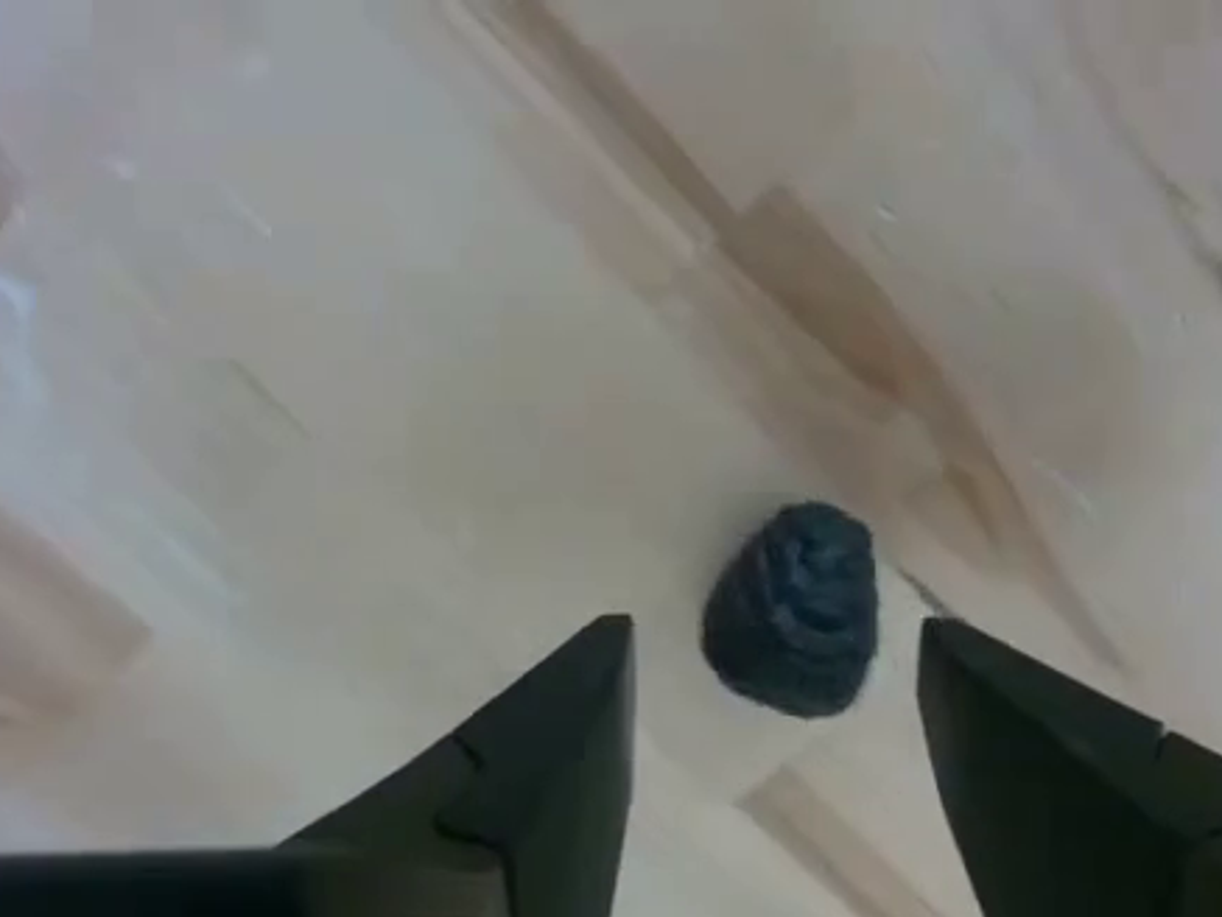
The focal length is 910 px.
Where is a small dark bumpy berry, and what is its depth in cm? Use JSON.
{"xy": [789, 638], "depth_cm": 11.9}
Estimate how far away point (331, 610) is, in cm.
13.7
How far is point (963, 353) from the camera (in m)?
0.122
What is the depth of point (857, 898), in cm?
15.1
